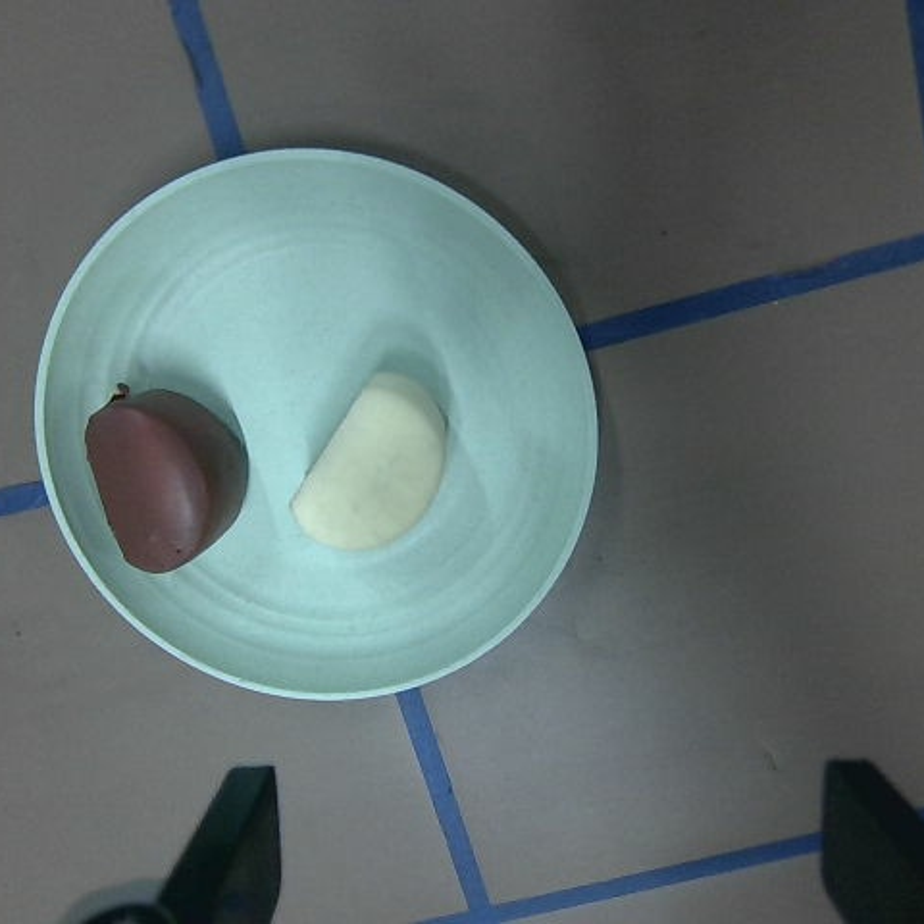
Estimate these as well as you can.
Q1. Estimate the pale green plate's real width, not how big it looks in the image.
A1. 198 millimeters

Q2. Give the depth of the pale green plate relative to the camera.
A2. 323 millimeters

